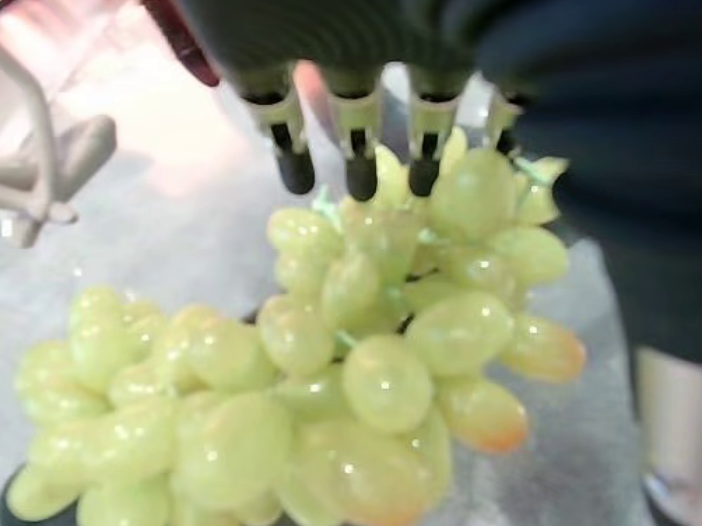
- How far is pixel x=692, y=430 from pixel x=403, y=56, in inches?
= 3.1
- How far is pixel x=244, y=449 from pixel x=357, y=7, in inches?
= 3.7
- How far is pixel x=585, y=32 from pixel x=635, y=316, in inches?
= 1.7
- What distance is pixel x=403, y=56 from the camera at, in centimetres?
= 7.7
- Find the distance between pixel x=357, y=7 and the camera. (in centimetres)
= 6.3
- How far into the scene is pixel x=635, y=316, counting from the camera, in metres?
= 0.065
